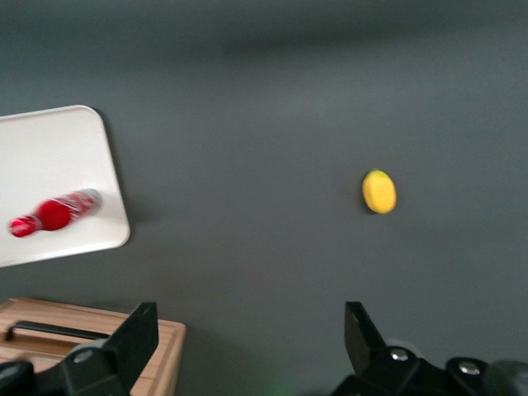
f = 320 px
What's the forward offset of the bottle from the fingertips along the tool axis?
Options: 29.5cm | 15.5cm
29.5cm
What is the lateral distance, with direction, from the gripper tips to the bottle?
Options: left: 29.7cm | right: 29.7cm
left: 29.7cm
